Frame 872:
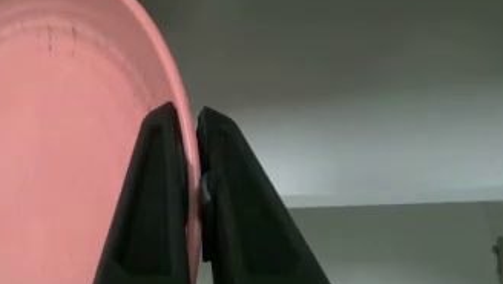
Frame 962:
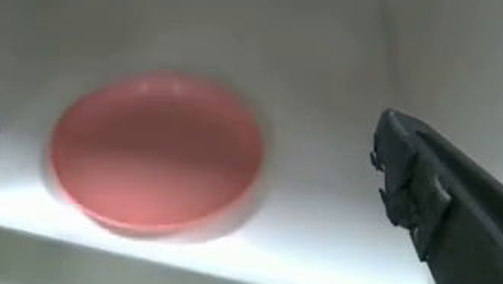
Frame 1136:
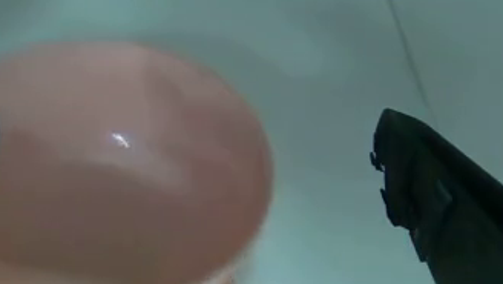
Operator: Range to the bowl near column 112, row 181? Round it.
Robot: It's about 24 cm away.
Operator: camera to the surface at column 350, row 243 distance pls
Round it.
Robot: About 26 cm from the camera.
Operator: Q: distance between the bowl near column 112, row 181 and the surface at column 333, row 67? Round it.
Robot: ~19 cm
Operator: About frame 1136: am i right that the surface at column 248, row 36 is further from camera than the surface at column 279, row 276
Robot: yes
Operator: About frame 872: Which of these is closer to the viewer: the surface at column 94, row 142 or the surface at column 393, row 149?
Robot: The surface at column 94, row 142 is closer.
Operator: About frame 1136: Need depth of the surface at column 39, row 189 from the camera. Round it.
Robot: 23 cm from the camera.
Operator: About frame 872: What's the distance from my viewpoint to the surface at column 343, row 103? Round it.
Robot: Its depth is about 37 cm.
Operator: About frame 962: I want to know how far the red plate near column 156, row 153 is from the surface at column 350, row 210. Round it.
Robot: Best guess: 15 cm.
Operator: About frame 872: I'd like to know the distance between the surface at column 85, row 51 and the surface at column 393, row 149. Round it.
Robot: Around 23 cm.
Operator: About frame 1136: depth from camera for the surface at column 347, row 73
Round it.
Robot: Roughly 36 cm from the viewpoint.
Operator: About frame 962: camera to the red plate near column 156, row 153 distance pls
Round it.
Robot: Approximately 40 cm.
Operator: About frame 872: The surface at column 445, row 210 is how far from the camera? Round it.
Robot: 59 cm, roughly.
